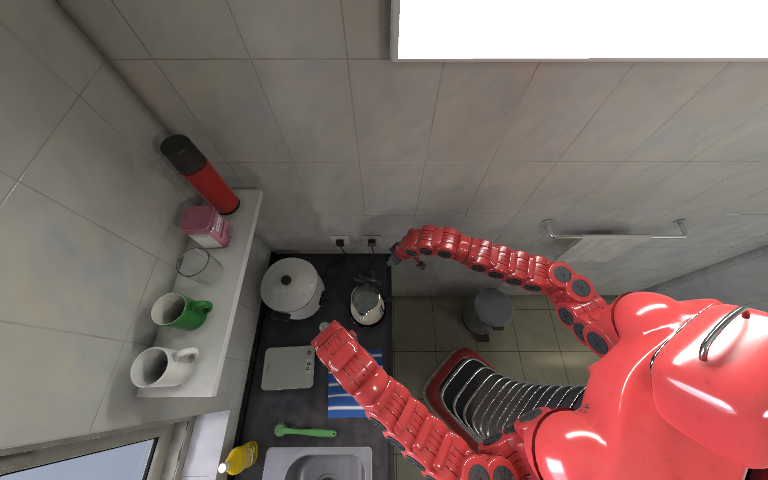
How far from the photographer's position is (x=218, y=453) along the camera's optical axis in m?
1.014

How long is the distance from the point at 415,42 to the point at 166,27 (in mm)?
479

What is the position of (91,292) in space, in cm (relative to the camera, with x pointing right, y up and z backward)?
(-58.6, -10.5, -56.7)

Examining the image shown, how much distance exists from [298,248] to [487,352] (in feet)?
5.026

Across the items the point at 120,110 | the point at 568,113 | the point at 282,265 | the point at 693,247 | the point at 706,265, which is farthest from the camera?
the point at 706,265

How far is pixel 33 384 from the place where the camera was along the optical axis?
473 mm

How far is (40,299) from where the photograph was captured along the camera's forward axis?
0.483 m

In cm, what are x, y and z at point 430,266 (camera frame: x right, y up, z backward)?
(27.4, -15.6, -166.6)

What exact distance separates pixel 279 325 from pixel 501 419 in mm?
1086

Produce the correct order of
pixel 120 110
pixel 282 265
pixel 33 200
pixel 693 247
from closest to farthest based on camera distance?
pixel 33 200 < pixel 120 110 < pixel 282 265 < pixel 693 247

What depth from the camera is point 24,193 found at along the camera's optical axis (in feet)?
1.515

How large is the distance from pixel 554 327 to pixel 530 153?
177.8 centimetres

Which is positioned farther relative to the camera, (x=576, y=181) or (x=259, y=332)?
(x=259, y=332)

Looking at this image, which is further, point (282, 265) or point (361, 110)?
point (282, 265)

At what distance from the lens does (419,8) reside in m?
0.482

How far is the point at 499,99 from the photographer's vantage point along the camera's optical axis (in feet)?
2.245

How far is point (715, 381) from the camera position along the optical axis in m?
0.341

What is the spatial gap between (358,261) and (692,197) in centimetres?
137.3

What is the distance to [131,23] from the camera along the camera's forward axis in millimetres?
538

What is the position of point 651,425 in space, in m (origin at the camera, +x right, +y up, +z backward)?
(0.458, -0.317, -0.484)

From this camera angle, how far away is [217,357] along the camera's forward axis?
70.2cm

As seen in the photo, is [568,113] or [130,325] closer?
[130,325]

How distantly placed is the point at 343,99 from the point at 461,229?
0.788m
